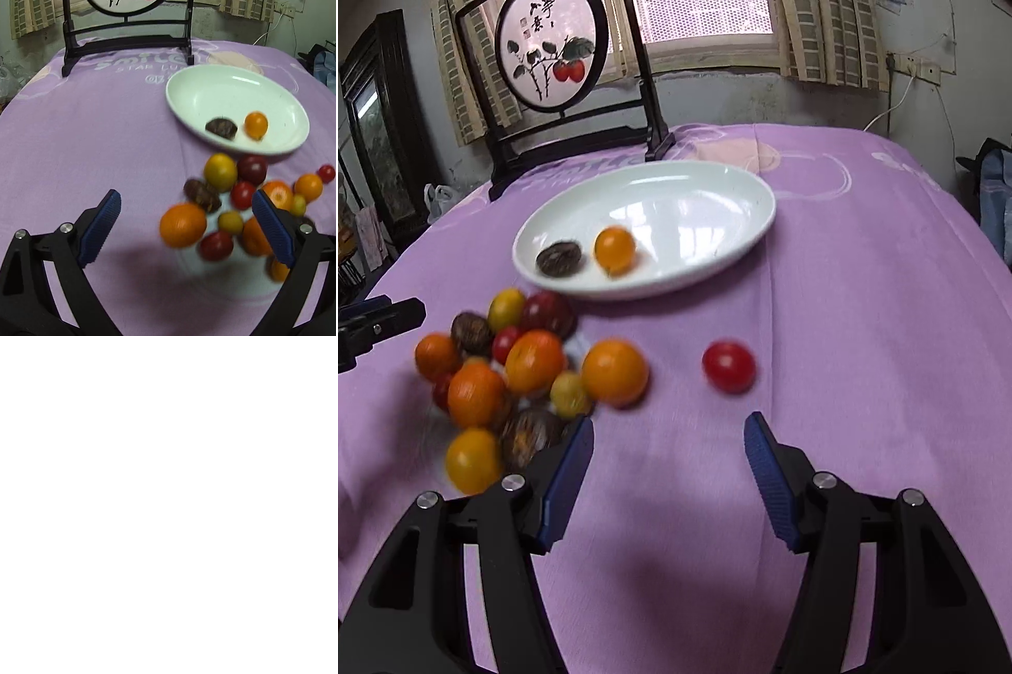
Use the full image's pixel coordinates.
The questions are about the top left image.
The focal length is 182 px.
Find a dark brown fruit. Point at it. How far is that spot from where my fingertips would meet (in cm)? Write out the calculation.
Where the fingertips would meet: pixel (185, 188), depth ≈ 13.1 cm
Dark brown fruit: pixel (221, 128), depth ≈ 22.7 cm
Forward = object depth - fingertip depth = 22.7 - 13.1 = 9.6 cm
Right of the fingertips ≈ 4.6 cm
Down from the fingertips ≈ -5.0 cm
Total distance = √(forward² + right² + down²) = √(9.6² + 4.6² + (-5.0)²) = 11.8 cm
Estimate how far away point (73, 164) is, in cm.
20.2
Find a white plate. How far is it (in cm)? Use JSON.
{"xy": [215, 93], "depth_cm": 33.4}
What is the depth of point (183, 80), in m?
0.32
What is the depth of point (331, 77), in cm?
78.5
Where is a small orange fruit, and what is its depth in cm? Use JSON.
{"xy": [256, 125], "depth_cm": 24.6}
